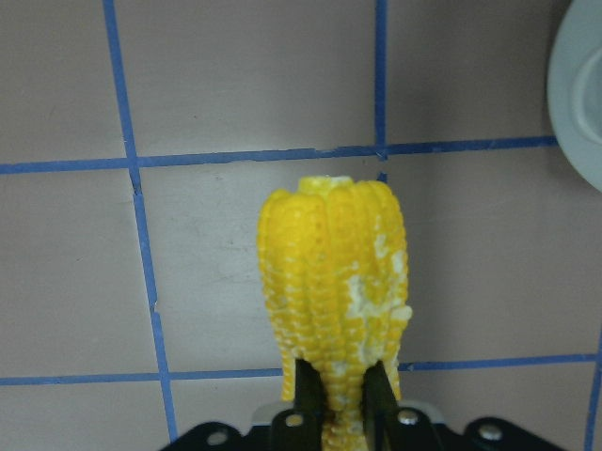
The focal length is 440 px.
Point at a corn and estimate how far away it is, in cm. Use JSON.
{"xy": [331, 237], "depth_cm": 13.2}
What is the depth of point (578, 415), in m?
0.492
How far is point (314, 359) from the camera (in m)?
0.138
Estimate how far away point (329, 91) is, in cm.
39.8
